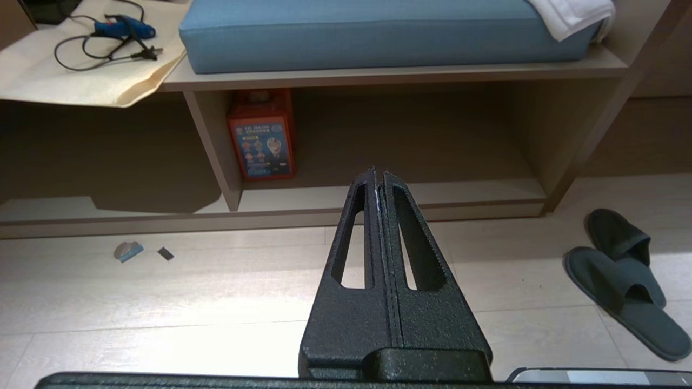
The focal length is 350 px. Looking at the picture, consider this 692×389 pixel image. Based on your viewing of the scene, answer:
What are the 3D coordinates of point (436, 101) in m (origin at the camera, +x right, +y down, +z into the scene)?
(0.296, -0.325, 1.163)

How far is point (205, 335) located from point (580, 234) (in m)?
0.950

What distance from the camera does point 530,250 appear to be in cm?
88.2

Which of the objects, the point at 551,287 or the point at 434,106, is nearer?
the point at 551,287

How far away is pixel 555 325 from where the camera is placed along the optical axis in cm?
75.6

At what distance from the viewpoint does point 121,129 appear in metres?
1.083

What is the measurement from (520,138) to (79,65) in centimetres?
105.9

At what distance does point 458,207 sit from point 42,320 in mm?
1002

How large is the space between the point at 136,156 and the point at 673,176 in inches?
62.46

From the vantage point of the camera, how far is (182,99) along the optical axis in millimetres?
1157

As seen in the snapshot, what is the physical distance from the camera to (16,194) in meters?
0.929

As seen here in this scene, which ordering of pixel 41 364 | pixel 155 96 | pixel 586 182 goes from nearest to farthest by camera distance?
pixel 41 364
pixel 586 182
pixel 155 96

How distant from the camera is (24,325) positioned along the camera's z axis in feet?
2.527

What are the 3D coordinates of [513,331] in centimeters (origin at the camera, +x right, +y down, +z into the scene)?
(35.7, 28.3, 74.8)

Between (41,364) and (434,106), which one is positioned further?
(434,106)

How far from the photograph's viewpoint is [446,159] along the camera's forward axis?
3.253 feet

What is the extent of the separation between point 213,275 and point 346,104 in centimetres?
67.3

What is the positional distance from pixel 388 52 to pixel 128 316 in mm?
785

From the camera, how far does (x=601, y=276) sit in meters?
0.782

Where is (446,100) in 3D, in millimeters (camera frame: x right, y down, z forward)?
(333, -328, 1166)

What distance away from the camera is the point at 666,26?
58.5 centimetres

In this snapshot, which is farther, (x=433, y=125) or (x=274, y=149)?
(x=433, y=125)

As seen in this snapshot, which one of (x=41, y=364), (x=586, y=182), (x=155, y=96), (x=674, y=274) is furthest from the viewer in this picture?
(x=155, y=96)
